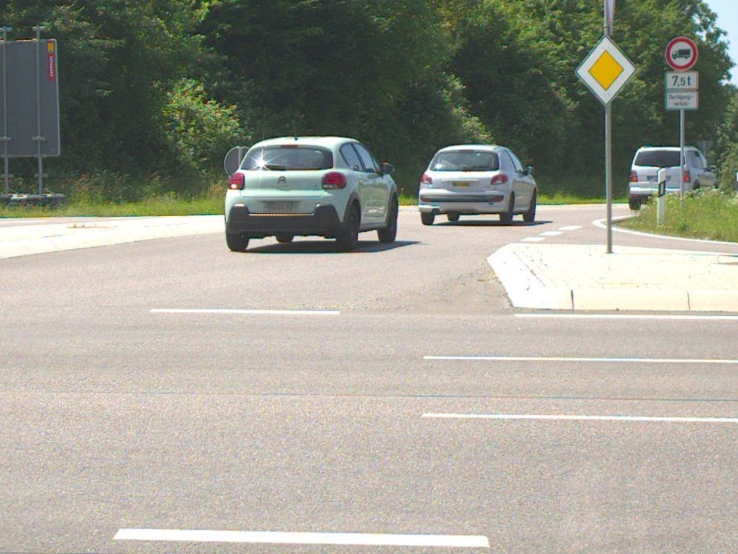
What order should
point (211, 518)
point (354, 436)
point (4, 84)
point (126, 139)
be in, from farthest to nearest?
point (126, 139), point (4, 84), point (354, 436), point (211, 518)

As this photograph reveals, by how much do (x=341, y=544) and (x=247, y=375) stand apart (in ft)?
21.4

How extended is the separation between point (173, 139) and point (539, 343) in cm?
5714

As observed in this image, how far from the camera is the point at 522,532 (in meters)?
10.7

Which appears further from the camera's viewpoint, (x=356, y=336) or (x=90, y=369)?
(x=356, y=336)

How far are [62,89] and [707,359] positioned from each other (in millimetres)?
43066

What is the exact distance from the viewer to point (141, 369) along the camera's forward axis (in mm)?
17022

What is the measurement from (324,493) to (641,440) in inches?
106

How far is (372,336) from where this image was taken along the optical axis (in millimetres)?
19601

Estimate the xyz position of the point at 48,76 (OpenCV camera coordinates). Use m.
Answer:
(-7.58, -4.70, 59.80)

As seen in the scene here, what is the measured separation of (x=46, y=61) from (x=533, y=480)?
4877 cm

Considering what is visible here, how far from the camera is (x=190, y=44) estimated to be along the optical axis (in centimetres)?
7268

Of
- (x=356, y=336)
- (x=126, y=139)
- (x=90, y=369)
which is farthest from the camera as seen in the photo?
(x=126, y=139)

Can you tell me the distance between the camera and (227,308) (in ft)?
72.1

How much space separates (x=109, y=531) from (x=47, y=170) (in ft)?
193

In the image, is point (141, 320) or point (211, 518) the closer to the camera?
point (211, 518)

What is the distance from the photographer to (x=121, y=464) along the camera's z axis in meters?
12.4

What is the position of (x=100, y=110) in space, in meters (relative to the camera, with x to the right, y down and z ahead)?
(-7.65, -4.71, 72.08)

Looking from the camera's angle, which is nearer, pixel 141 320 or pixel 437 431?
pixel 437 431

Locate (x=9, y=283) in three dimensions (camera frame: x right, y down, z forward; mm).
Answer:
(-3632, 71, 25563)

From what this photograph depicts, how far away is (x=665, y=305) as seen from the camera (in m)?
22.2

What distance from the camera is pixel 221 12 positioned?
74427 mm

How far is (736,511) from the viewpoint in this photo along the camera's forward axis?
11.3 meters
